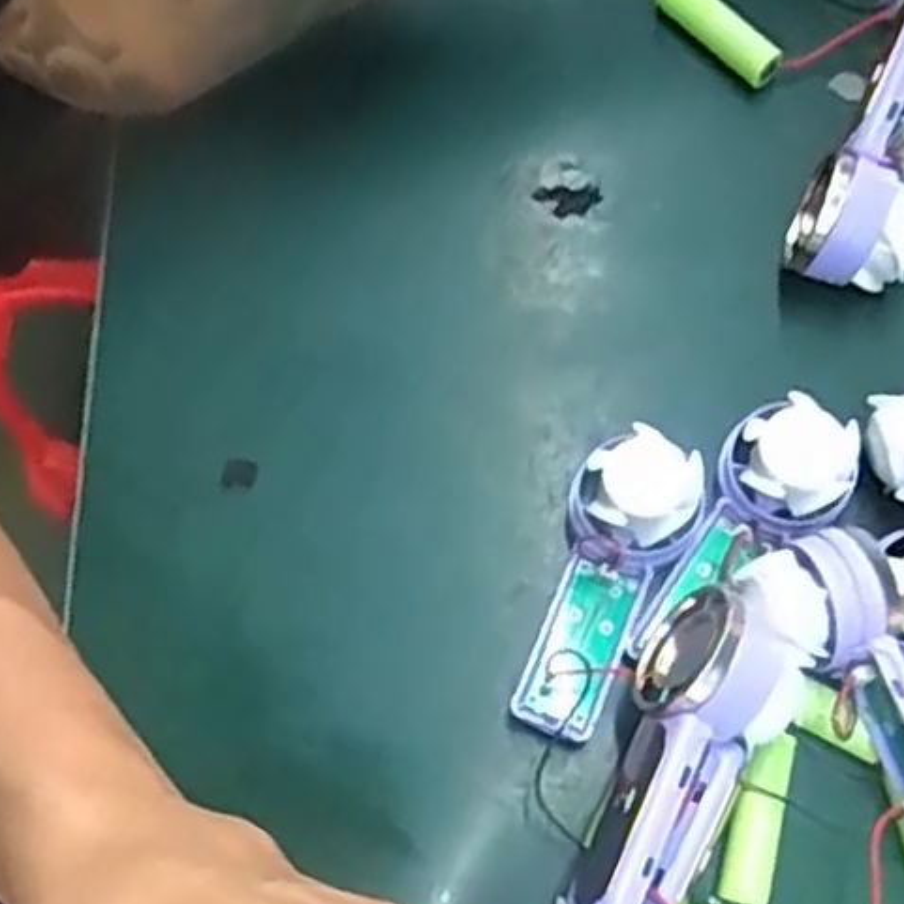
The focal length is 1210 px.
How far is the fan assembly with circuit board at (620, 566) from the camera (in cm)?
35.3
